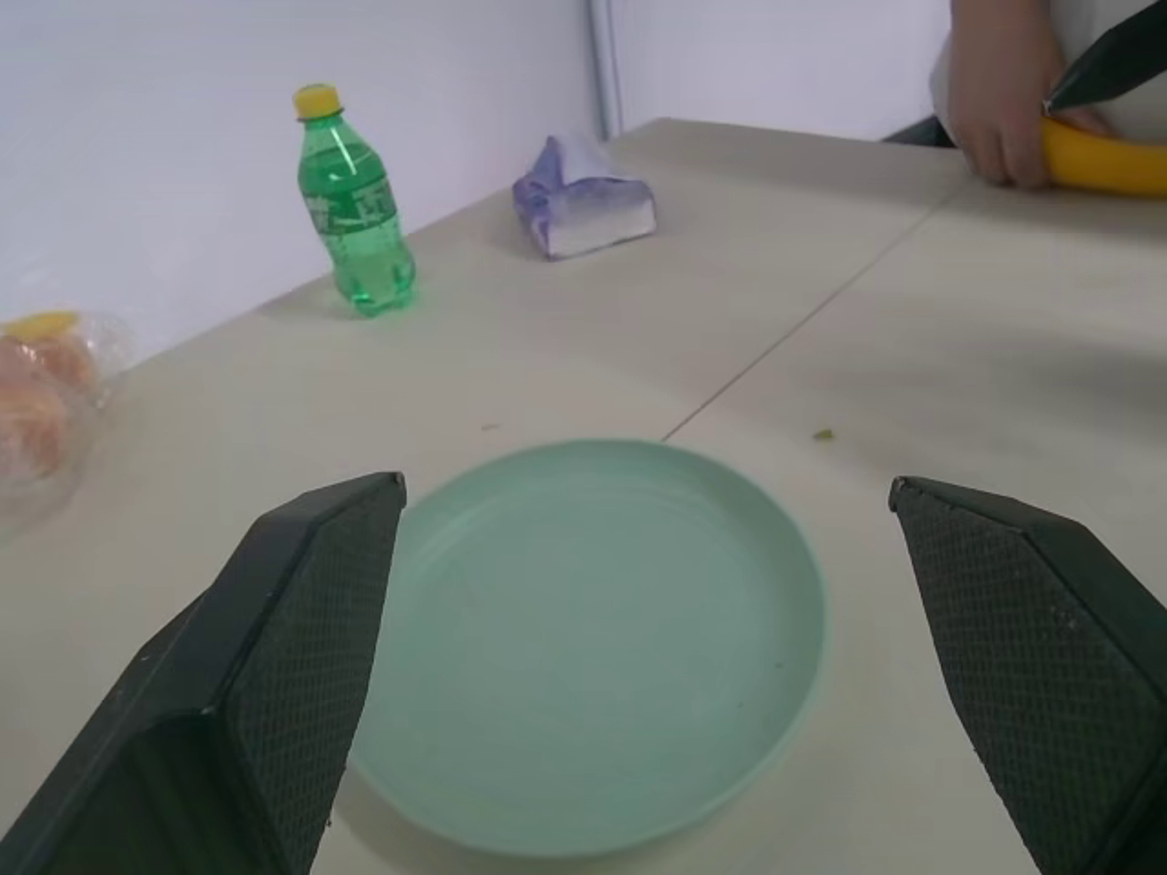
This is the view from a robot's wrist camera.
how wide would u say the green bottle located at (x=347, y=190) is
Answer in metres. Roughly 0.060 metres.
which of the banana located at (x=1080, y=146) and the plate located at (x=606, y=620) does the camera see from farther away The banana.
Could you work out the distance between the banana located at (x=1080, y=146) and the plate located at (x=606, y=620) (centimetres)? Roughly 53.2 centimetres.
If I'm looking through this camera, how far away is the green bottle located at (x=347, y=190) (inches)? Roughly 19.8 inches.
